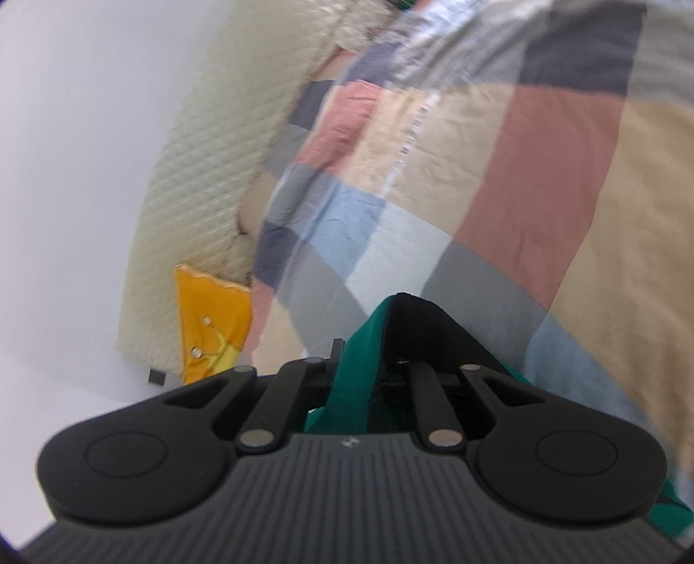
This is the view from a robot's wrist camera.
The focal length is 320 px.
What is the true 3D distance from the point at (347, 140) to the point at (99, 269)? I need it in centimeters.
Roughly 115.9 cm
What's the depth to the point at (99, 269)? I need it in centimeters.
Roughly 104.8 cm
Which has the larger depth value, the point at (577, 314) or the point at (253, 39)?
The point at (253, 39)
Distance of the point at (384, 76) from the lens? I need it in centimeters.
Roughly 66.2 cm
Would you say the point at (285, 28) is behind the point at (347, 140), depth-wise, from the camera's view? Return a boolean.
True
The point at (253, 39) to the point at (384, 76), how far? I need it in centimeters.
Roughly 54.2 cm
Find the distance between the point at (83, 188) and the camera. I need it in centimeters.
Roughly 90.3 cm
